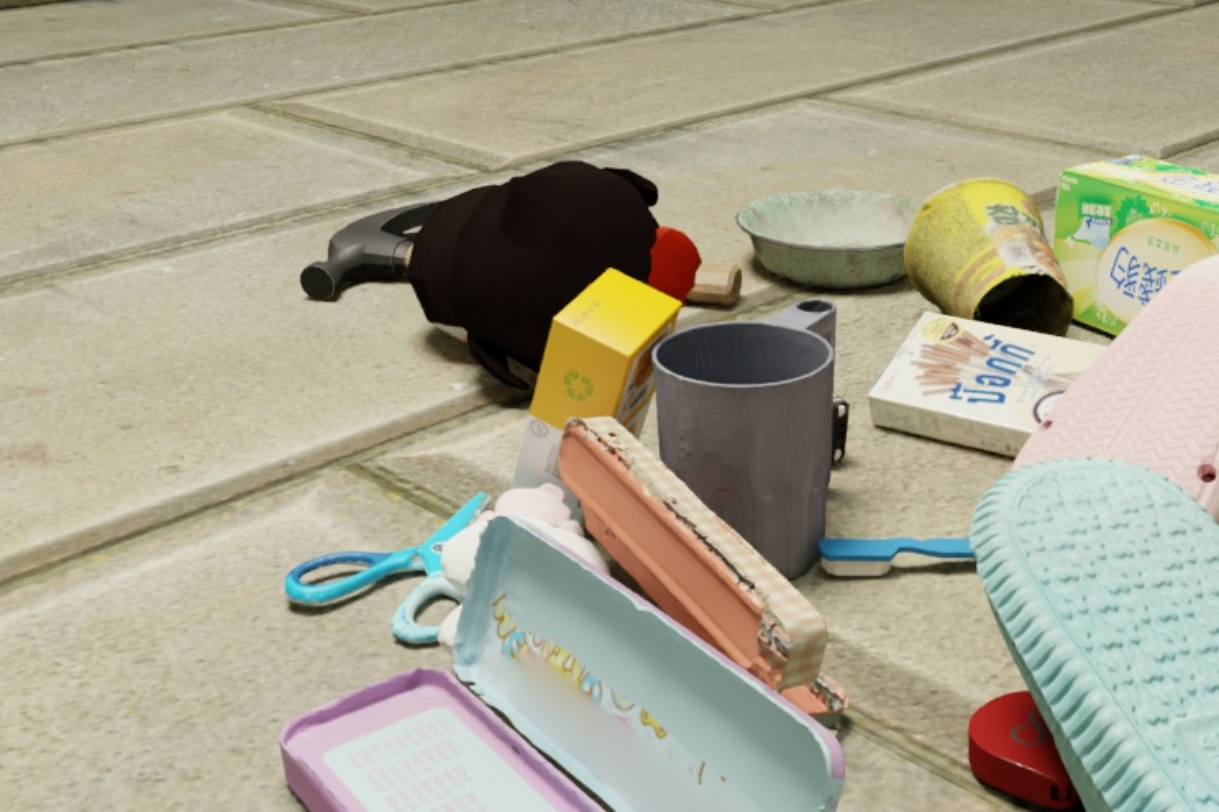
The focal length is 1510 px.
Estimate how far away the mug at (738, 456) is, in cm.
73.1
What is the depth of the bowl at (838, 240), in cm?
113.1
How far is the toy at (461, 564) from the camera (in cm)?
67.5
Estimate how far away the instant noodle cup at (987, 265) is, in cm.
97.8
